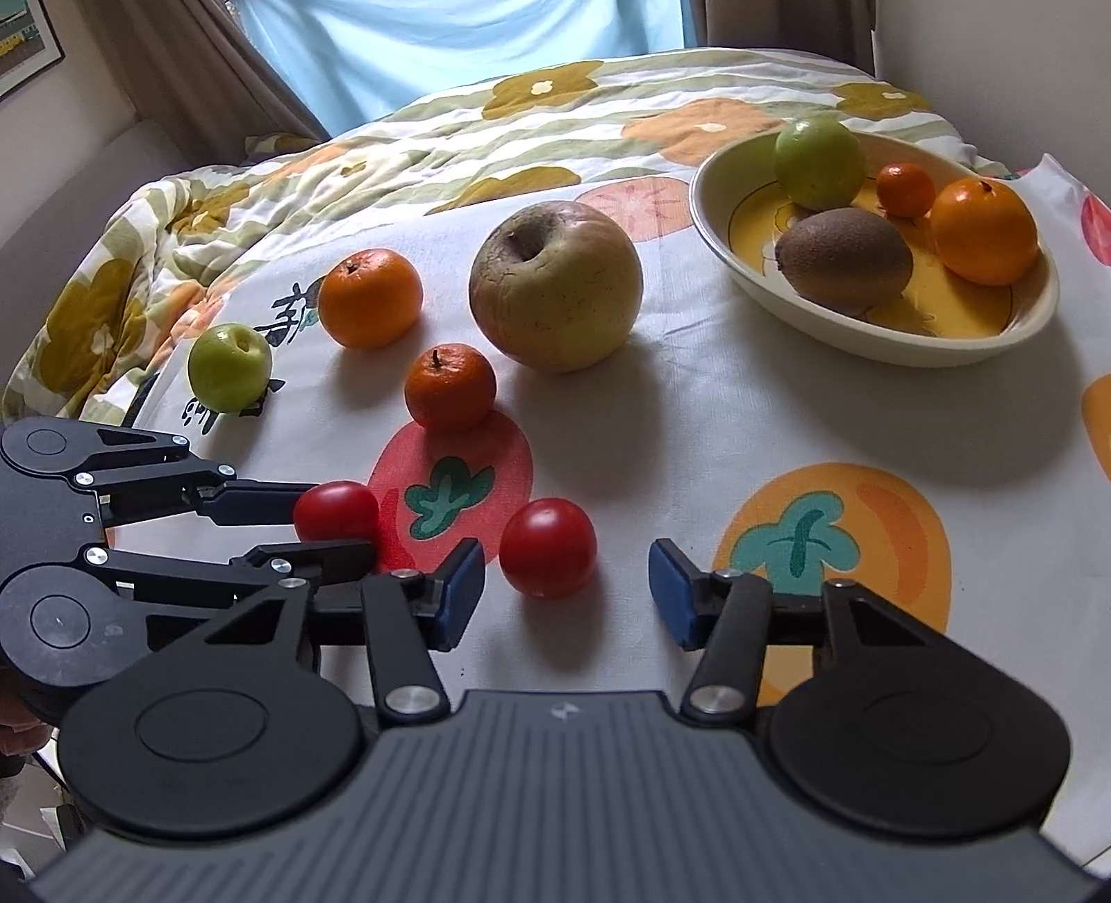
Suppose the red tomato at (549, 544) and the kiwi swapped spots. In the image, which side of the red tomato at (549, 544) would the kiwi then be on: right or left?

Left

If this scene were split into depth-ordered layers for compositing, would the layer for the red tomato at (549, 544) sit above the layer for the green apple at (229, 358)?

Yes

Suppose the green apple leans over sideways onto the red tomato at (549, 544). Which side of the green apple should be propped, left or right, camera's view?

Right

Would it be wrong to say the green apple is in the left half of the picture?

No

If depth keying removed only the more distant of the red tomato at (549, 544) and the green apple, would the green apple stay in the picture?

No

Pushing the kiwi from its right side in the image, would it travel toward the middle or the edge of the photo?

The middle

